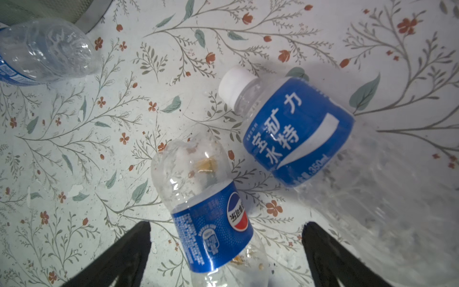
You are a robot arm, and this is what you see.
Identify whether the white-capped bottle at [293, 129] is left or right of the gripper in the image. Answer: Right.
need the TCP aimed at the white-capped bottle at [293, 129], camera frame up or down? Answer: Up.
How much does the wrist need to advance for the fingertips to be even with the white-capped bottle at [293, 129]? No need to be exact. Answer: 2 cm.
